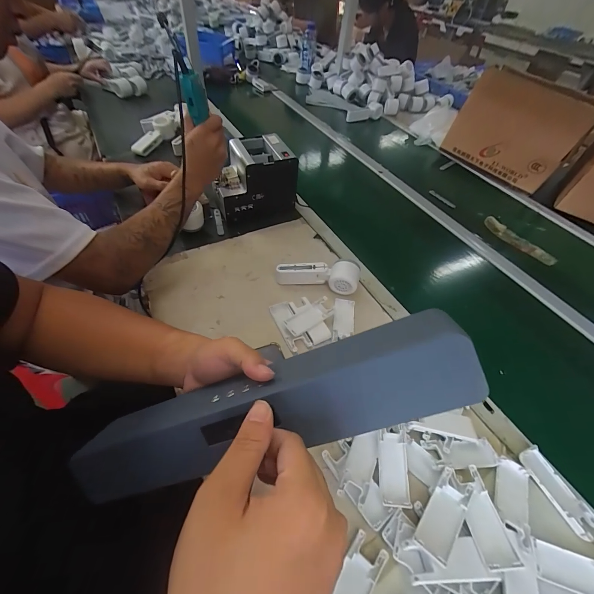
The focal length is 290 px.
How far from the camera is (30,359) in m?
0.350

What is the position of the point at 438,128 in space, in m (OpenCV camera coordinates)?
(0.523, -0.621, 1.074)

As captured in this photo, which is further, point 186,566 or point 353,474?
point 353,474

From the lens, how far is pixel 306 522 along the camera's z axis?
0.149 m

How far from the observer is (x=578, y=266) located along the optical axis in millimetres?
782

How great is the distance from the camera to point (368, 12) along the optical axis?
1.586m

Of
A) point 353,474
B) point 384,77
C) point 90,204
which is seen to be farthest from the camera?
point 384,77

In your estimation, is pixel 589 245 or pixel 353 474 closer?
pixel 353 474

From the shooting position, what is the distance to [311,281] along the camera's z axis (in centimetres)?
60.6

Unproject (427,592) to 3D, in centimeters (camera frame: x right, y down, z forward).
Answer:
(14.5, 33.0, 32.4)

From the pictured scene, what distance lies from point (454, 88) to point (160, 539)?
1.972 meters

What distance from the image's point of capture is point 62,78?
99.4 cm

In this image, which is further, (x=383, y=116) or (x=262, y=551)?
(x=383, y=116)

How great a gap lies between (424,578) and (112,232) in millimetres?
625

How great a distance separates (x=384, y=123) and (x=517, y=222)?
0.719m

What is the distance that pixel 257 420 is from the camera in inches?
7.86

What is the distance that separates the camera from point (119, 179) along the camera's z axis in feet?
2.296

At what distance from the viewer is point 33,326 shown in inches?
13.53

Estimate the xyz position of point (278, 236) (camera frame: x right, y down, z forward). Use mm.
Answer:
(-44, -148, 706)

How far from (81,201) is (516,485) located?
1029 millimetres

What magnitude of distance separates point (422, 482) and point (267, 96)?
61.42 inches

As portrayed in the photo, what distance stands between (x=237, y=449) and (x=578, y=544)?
0.471m

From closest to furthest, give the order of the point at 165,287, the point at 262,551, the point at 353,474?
the point at 262,551, the point at 353,474, the point at 165,287
